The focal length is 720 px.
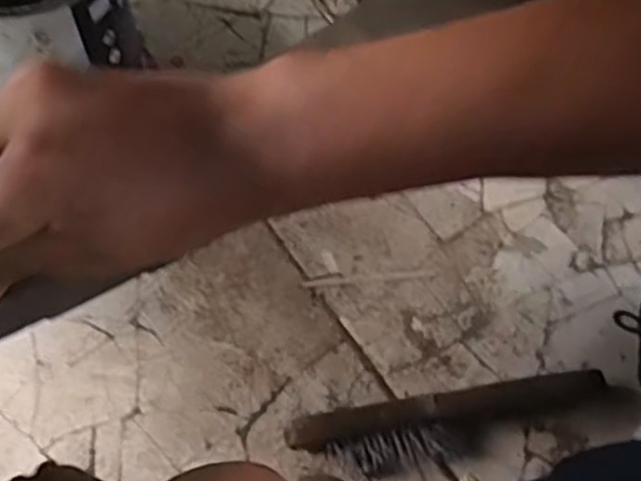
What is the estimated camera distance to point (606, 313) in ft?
1.958

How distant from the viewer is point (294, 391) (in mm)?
570

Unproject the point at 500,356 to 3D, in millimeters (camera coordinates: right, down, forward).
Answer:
(142, 91, 580)

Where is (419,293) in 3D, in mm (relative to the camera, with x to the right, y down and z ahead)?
(83, 44, 611)

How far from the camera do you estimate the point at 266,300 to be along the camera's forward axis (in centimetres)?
60.4

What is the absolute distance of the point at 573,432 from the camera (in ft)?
1.811

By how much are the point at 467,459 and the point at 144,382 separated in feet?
0.832

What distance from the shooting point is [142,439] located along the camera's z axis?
54.9 centimetres

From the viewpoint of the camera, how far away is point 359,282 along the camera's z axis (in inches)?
24.13

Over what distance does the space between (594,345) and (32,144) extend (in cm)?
48.8

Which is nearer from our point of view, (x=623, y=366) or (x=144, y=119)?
(x=144, y=119)

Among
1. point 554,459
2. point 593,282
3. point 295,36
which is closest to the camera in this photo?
point 554,459

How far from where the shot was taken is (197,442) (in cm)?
55.0

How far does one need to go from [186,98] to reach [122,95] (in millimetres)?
24

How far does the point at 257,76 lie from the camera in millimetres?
269

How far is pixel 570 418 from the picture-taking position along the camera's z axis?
55.3 cm

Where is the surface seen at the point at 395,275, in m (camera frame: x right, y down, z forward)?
(0.063, 0.030, 0.618)

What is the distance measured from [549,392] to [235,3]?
0.493m

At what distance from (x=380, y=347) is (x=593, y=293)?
0.183 metres

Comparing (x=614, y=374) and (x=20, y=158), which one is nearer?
(x=20, y=158)

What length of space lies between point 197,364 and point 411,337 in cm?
17.4

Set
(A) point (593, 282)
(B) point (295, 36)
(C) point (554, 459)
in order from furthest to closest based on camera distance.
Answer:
(B) point (295, 36) > (A) point (593, 282) > (C) point (554, 459)

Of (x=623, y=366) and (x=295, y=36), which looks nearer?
(x=623, y=366)
